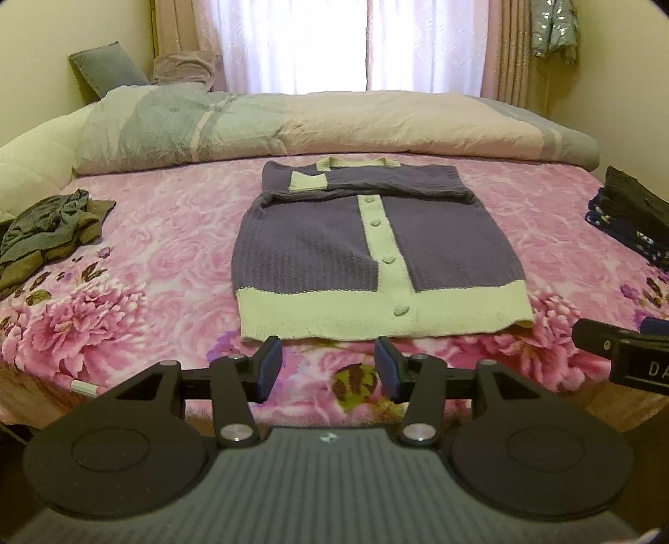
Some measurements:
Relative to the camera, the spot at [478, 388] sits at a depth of 8 centimeters.
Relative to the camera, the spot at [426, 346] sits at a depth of 32 centimeters.
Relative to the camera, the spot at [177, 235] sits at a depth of 53 centimeters.
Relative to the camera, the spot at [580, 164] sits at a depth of 86 centimeters.
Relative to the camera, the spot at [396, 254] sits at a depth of 44 centimeters.
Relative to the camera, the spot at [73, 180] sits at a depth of 85 centimeters.
